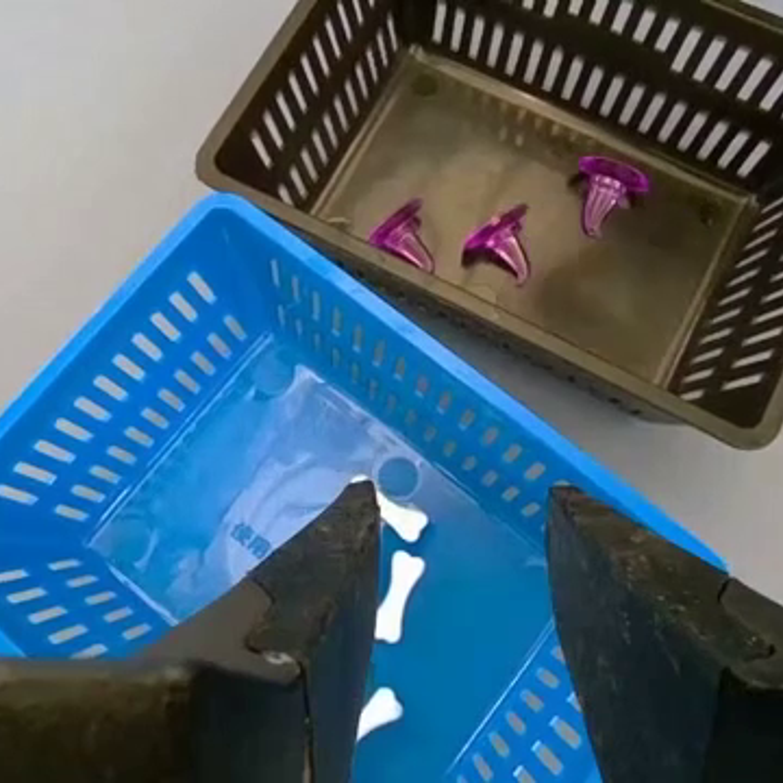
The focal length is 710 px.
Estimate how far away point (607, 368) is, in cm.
16.7
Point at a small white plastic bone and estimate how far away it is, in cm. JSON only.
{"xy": [405, 566], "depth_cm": 20.5}
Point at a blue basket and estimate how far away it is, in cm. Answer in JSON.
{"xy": [246, 388], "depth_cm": 22.0}
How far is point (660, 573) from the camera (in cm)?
7.4
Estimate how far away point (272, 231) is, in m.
0.171
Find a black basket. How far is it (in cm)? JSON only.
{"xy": [440, 98], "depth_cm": 24.1}
